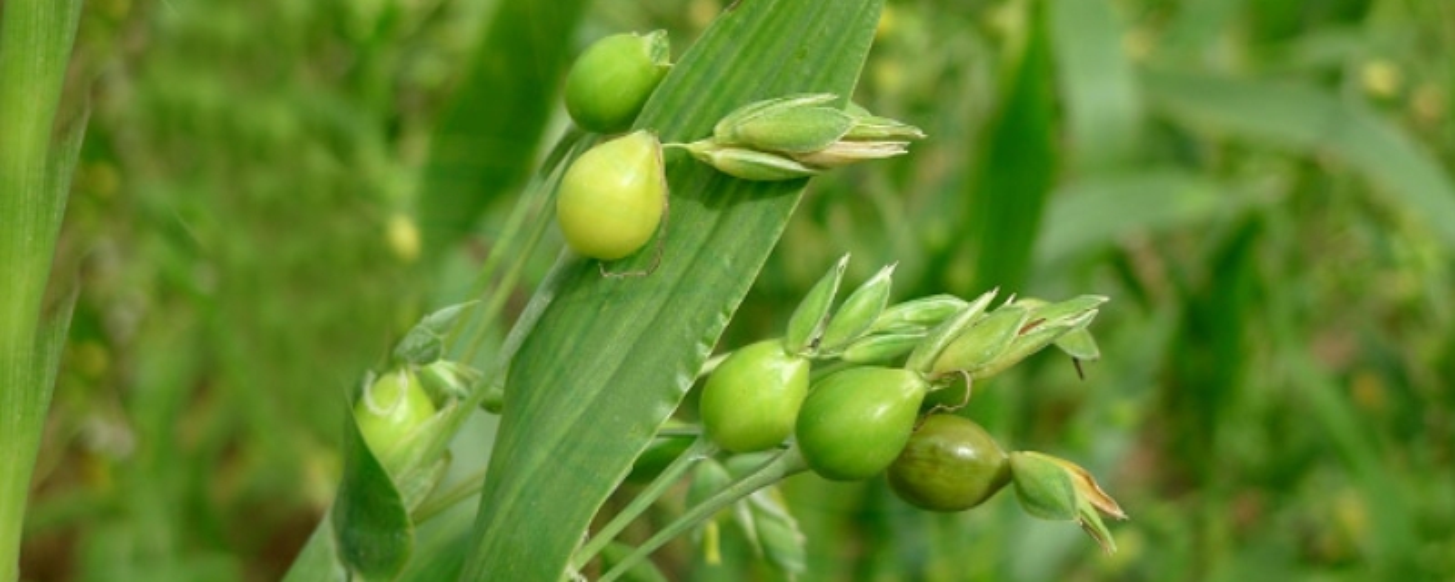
### what depth is the stalk at (644, 501) at
Report lengths in centimetres. Digits only.
17.0

### Could you estimate how far the surface at (704, 290) is from the camera? Report lengths in centimetres. Digits only.
17.4

### Give me the range from the camera to the green seed at (859, 421). Report lengths in centimetres. Digits only.
16.5

### Is the separation between the surface at (13, 35) and the camera under 32cm? Answer yes or no.
yes

### From the camera, how far is the surface at (646, 319)? Report lengths in centimetres. Digits only.
17.4

### The surface at (535, 364) is less than 40cm from camera, true? Answer yes or no.
yes

